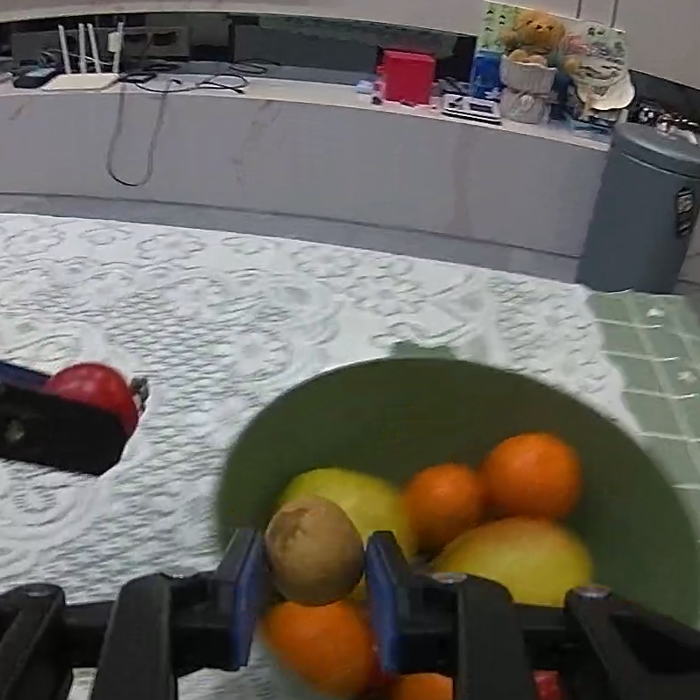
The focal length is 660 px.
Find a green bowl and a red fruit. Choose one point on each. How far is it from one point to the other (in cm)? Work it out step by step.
Green bowl: pixel (392, 419), depth ≈ 32.2 cm
Red fruit: pixel (89, 382), depth ≈ 17.3 cm
Gap in the image plane ≈ 10.0 cm
Depth gap = 32.2 - 17.3 = 14.9 cm
Distance = sqrt(gap in the image plane^2 + depth gap^2) = sqrt(10.0^2 + 14.9^2) = 17.9 cm
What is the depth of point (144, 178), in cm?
165.9
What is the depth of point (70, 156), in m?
1.647
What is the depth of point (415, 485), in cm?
31.4
